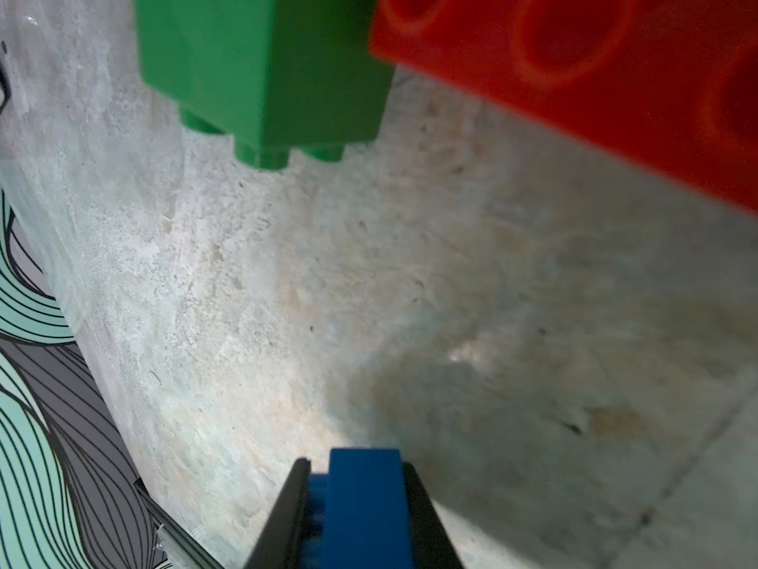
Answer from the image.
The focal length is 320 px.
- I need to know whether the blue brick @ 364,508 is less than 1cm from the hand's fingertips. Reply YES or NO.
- NO
